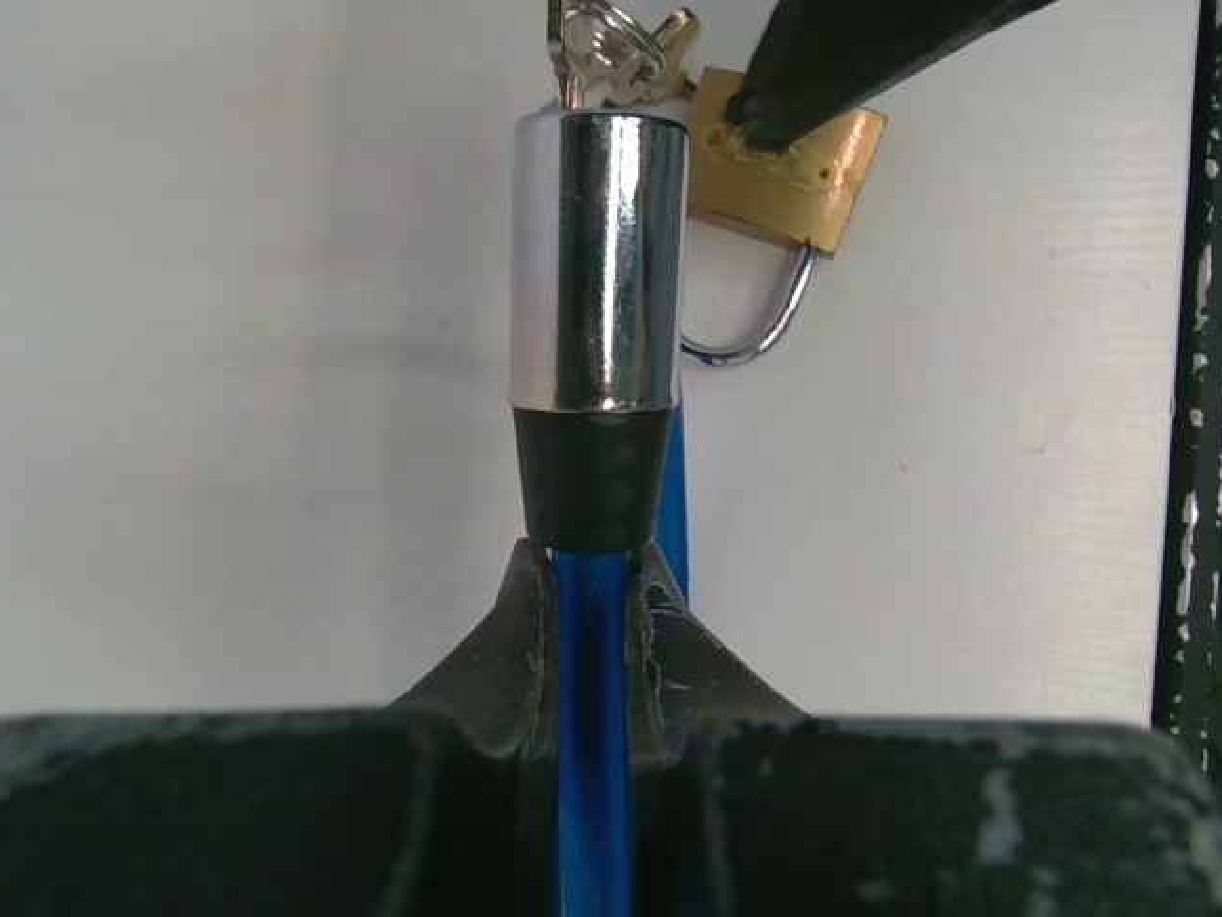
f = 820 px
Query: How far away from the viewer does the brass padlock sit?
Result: It's about 28.0 cm away.
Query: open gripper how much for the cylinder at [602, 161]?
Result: Best guess: 2.3 cm.
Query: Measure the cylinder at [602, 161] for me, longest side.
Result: 3.9 cm end to end.
